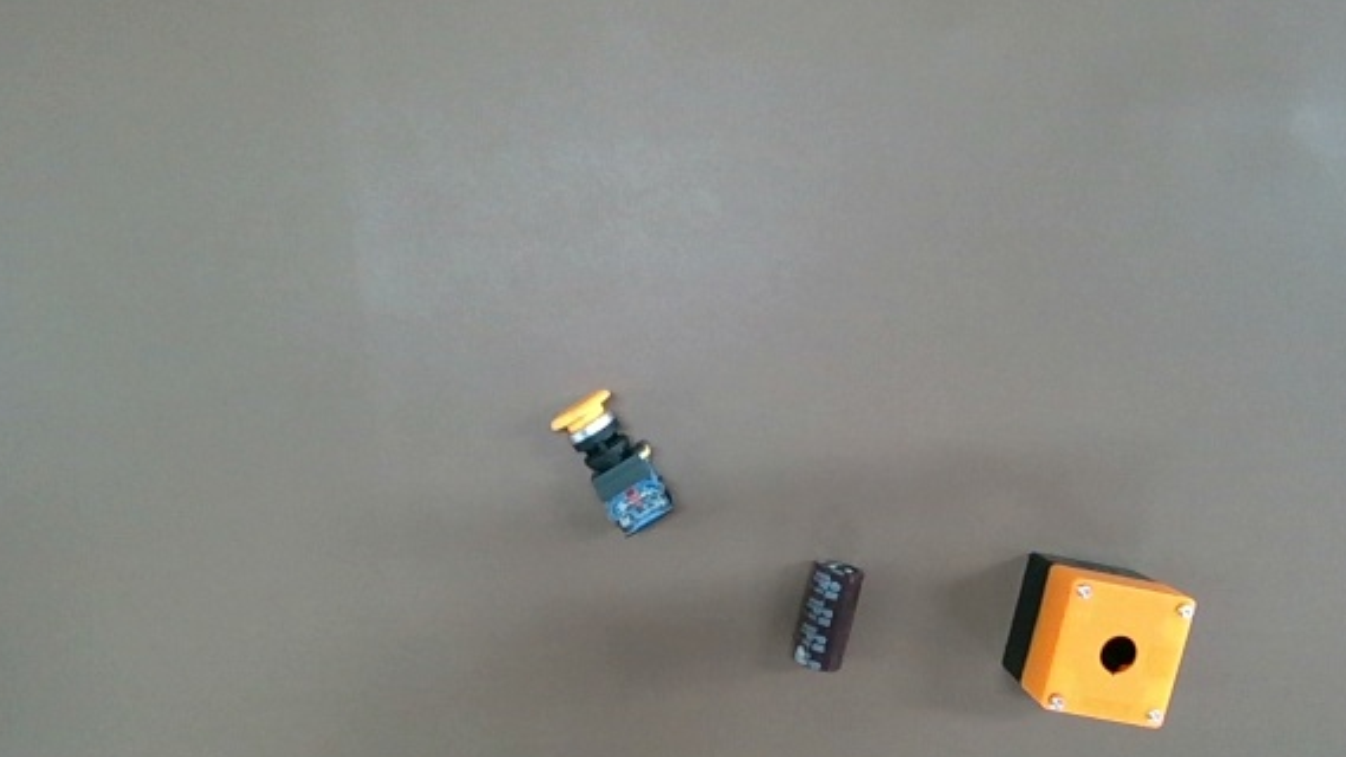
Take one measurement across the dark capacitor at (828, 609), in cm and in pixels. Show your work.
True size ≈ 6.4 cm
Edge pixels: (813, 667), (840, 564)
Apparent size = sqrt((840 - 813)^2 + (667 - 564)^2) = 106 px
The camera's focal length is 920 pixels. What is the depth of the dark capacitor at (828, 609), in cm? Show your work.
Distance = focal length * true size / apparent size = 920 * 6.4 / 106 = 55.5 cm
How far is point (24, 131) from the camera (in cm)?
50.8
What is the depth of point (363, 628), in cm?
55.8
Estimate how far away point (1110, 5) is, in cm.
51.1
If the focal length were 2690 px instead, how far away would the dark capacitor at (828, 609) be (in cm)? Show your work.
Distance = focal length * true size / apparent size = 2690 * 6.4 / 106 = 162.4 cm
